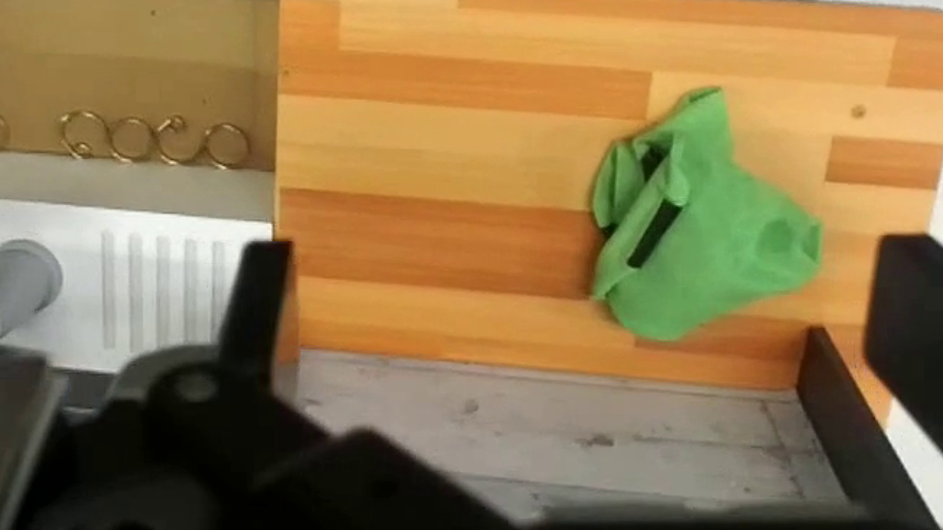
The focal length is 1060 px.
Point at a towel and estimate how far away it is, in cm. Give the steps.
Position in the image: (721, 244)
Opposite edges: (626, 137), (739, 308)
Span in pixels = √((739 − 626)² + (308 − 137)²) = 205 px
True span ≈ 12.8 cm
Depth = focal length × true span ÷ span in pixels = 1060 × 12.8 ÷ 205 = 66.2 cm
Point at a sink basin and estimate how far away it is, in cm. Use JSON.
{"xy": [68, 61], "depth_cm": 76.0}
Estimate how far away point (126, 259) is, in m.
0.70
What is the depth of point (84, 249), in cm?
69.8
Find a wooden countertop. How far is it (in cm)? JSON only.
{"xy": [445, 161], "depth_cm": 66.0}
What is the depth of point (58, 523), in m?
0.10
